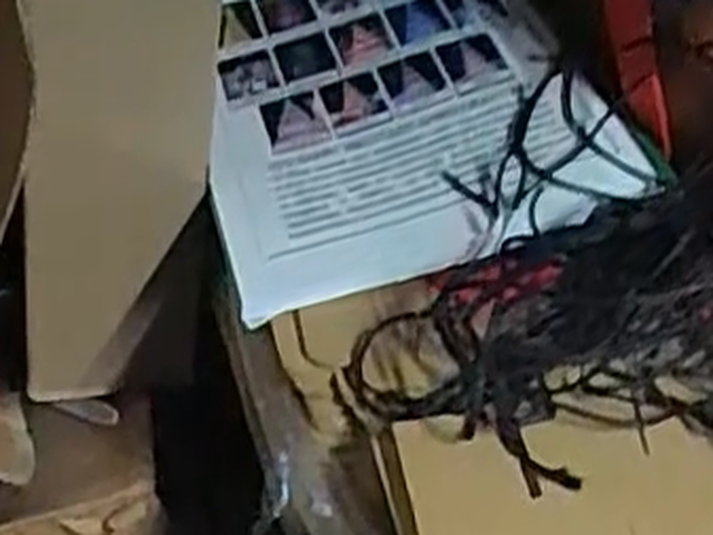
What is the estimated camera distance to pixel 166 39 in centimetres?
52.7

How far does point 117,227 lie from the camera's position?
710 millimetres

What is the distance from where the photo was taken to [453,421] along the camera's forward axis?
0.406 metres

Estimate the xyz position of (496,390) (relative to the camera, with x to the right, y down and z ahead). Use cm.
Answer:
(4.5, 3.9, 41.2)

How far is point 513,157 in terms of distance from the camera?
0.473 metres

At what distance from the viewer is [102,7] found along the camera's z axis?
47.2 centimetres

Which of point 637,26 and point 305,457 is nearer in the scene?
point 305,457

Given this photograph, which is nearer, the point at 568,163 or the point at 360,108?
the point at 568,163

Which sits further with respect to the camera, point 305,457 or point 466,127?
point 466,127

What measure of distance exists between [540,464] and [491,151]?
13.6 cm

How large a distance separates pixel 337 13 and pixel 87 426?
0.210m

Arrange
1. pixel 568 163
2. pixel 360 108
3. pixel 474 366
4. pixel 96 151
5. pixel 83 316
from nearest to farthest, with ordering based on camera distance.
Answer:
pixel 474 366 → pixel 568 163 → pixel 360 108 → pixel 96 151 → pixel 83 316

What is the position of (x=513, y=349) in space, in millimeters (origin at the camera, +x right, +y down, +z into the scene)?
(51, 27, 421)

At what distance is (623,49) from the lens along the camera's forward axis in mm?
481

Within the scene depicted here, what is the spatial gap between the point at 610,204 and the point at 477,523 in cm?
13.3

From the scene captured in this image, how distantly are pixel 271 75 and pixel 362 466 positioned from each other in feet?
0.650

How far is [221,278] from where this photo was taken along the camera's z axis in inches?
19.62

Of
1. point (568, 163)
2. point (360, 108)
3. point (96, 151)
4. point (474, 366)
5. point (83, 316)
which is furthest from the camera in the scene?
point (83, 316)

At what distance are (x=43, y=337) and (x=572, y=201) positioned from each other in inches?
17.87

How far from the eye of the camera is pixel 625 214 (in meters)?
0.450

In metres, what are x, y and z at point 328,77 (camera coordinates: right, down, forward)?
(-0.011, -0.079, 0.537)

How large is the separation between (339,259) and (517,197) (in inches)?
2.64

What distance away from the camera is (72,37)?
496mm
